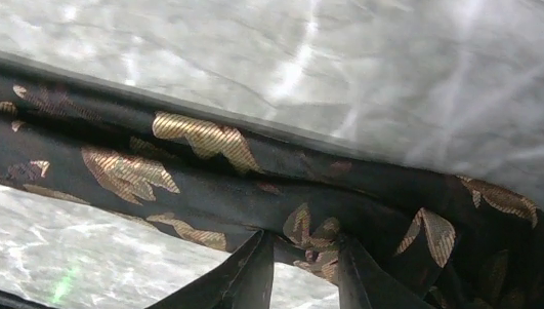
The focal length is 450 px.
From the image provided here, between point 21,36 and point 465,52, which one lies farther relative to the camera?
point 21,36

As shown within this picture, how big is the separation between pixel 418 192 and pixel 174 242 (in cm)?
10.5

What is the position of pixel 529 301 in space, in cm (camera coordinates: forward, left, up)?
(11.4, -7.2, -4.1)

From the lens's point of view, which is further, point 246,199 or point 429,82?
point 246,199

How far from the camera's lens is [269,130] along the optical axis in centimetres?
12.5

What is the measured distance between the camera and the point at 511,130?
103 millimetres

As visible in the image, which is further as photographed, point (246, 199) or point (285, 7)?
point (246, 199)

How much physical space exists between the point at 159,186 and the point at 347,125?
63 mm

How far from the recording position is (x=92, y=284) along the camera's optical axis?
0.780 ft

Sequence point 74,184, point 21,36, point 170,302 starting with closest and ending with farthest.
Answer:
point 170,302
point 21,36
point 74,184

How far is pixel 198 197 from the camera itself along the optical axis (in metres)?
0.141

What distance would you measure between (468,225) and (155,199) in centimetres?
9.7

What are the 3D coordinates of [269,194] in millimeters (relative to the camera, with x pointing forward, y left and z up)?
(132, 0, -12)

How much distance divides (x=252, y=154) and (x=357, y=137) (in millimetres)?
31

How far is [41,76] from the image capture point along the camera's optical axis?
0.135 m

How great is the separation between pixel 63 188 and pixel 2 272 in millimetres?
136

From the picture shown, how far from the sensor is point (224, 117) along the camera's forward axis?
127 millimetres

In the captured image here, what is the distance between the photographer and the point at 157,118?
0.428ft

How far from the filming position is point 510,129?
0.102m

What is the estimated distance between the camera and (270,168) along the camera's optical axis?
0.131 meters

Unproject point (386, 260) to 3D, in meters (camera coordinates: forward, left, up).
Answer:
(0.130, -0.035, -0.032)

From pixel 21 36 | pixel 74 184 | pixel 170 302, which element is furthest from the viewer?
pixel 74 184

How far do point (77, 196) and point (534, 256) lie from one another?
0.147 m
